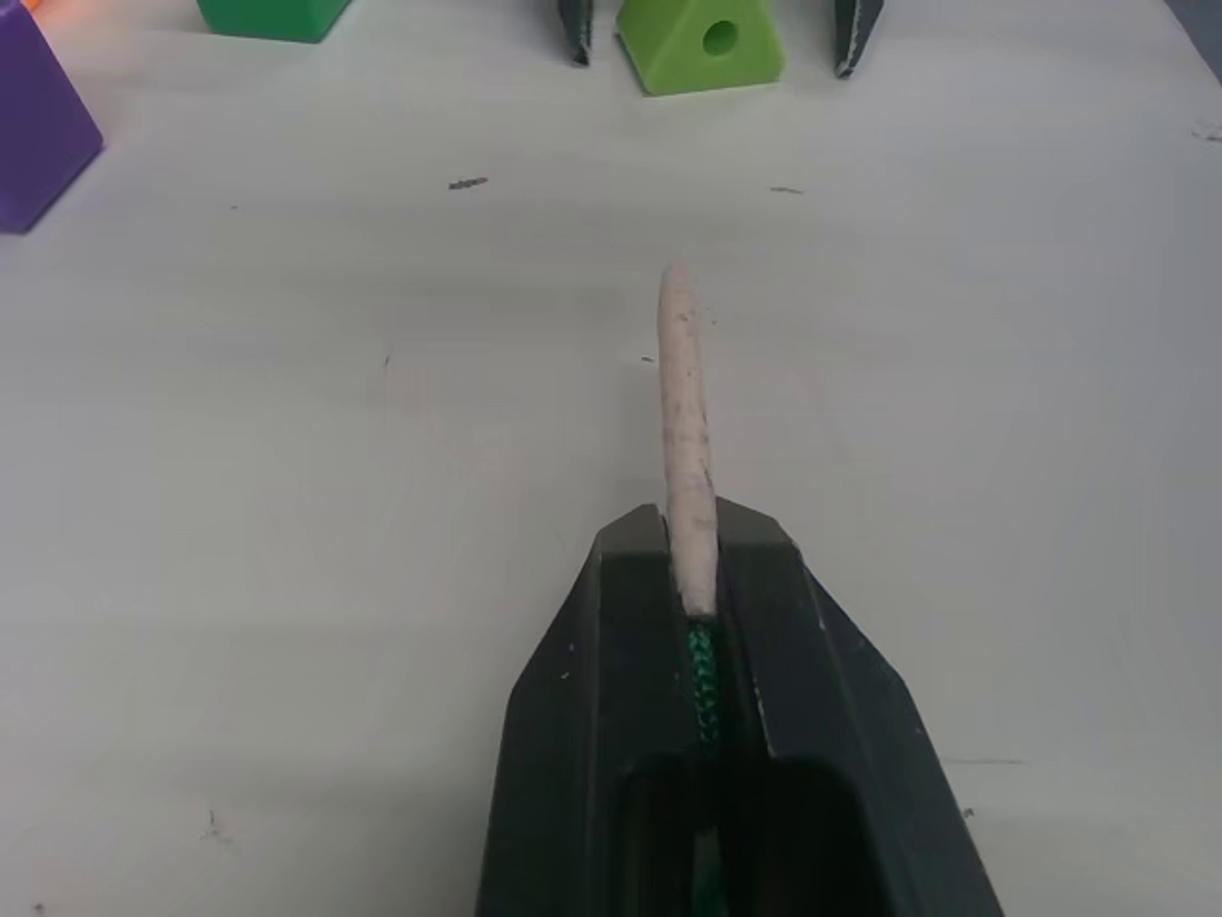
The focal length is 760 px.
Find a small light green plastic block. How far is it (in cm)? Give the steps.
Position in the image: (690, 46)
Opposite edges: (625, 47), (779, 47)
Span in pixels = 779 − 625 = 154 px
Actual span ≈ 3.4 cm
Distance = focal length × actual span ÷ span in pixels = 760 × 3.4 ÷ 154 = 16.8 cm
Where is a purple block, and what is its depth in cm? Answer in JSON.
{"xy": [48, 132], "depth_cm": 13.7}
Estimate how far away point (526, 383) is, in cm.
11.8
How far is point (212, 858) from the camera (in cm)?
8.2
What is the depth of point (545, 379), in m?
0.118
